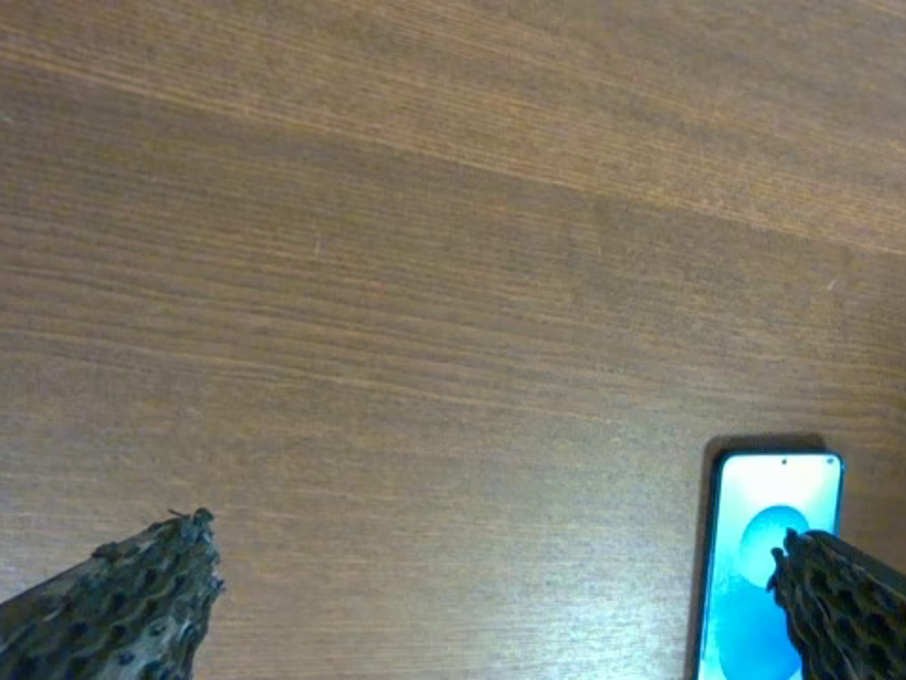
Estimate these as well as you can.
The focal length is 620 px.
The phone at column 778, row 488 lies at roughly 32 cm from the camera.
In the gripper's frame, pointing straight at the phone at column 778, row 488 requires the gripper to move down.
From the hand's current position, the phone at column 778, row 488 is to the right.
